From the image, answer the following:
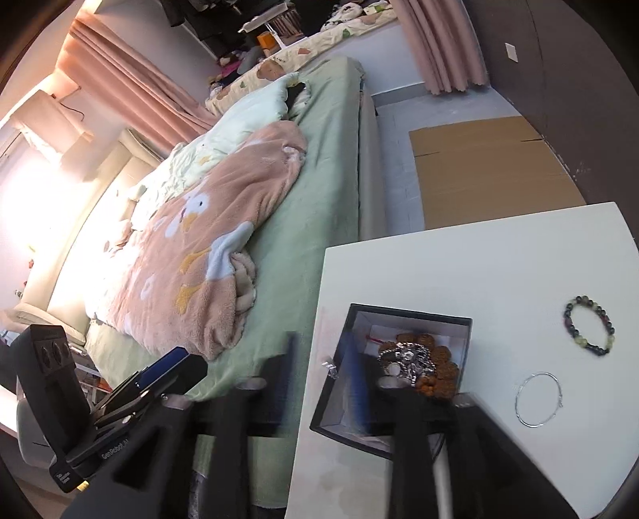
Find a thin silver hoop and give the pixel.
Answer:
[537, 399]

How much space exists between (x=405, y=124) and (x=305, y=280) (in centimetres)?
126.6

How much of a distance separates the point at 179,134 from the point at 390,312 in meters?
2.250

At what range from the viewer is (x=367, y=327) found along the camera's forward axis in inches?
9.00

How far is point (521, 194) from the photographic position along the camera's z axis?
62.6 centimetres

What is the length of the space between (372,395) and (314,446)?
0.201 m

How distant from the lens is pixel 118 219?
3.548 ft

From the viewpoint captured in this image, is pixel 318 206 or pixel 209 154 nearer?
pixel 318 206

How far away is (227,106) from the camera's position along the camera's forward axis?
1469 mm

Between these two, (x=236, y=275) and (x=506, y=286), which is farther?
(x=236, y=275)

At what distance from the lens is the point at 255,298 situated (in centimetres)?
37.0

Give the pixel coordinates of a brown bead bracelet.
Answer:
(439,364)

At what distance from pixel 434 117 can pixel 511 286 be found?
130.4cm

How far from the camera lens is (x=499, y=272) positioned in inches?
8.10

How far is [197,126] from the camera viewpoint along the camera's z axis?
1.544m

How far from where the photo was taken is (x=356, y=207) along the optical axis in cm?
50.9

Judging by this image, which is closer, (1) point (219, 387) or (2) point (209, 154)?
(1) point (219, 387)

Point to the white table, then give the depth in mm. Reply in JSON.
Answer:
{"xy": [478, 254], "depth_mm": 227}

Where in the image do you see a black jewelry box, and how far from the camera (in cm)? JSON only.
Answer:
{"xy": [403, 319], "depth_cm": 19.8}

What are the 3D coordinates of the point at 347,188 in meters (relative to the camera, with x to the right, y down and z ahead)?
(0.057, -0.174, 0.482)

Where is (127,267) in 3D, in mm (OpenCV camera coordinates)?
(-876, -26, 871)
